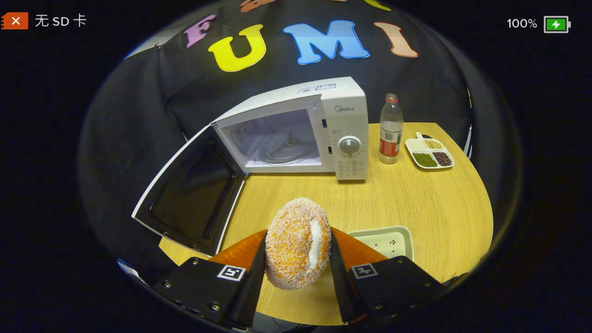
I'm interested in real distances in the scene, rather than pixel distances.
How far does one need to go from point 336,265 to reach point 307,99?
0.289m

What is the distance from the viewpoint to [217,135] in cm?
37.6

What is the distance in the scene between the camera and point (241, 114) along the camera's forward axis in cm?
32.0

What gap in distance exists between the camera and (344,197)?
330 mm

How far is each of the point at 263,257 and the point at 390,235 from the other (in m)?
0.252

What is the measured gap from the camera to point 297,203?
0.435 feet

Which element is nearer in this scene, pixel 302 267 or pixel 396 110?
pixel 302 267

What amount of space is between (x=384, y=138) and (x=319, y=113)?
18.3cm

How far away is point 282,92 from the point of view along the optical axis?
36.0 centimetres

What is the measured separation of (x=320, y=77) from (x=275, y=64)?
20.5 centimetres

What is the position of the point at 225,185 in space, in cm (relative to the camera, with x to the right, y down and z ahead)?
(-21.0, 5.3, 39.4)

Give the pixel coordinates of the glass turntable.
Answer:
(286, 145)

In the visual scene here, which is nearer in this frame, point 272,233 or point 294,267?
point 294,267

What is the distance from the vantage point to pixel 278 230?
0.367ft

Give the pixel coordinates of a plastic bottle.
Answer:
[391,129]

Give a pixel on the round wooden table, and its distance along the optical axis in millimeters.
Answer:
[416,203], 244 millimeters

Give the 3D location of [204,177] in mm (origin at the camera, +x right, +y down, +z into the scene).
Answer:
(-233, 24, 319)

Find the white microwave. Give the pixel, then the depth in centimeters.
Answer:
(342, 125), 24.6 centimeters

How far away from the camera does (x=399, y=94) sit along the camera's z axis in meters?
0.446

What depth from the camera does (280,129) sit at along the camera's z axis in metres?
0.595

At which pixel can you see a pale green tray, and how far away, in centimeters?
(386,241), 21.3 centimeters

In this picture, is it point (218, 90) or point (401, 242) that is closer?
point (401, 242)
